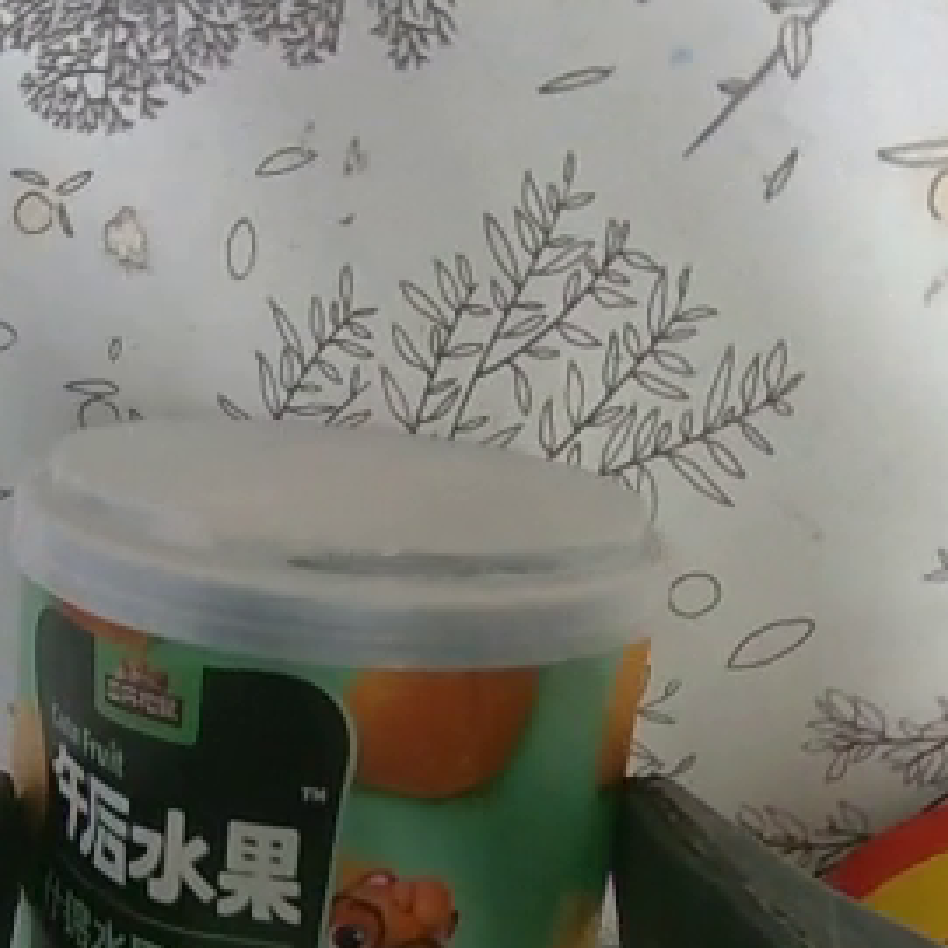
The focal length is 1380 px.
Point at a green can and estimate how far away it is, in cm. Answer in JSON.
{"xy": [334, 666], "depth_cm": 11.8}
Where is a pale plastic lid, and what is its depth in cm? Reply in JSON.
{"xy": [320, 543], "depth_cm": 12.1}
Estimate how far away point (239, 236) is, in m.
0.18
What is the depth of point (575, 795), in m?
0.13
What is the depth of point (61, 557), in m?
0.13
